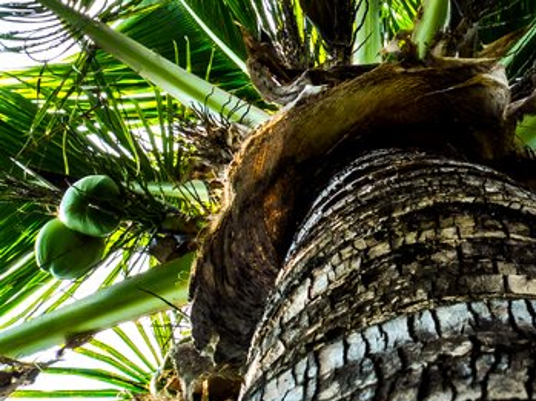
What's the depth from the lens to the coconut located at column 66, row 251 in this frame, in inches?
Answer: 129.2in
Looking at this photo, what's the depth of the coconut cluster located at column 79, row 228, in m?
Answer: 3.241m
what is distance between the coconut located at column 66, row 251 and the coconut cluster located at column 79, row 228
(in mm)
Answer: 87mm
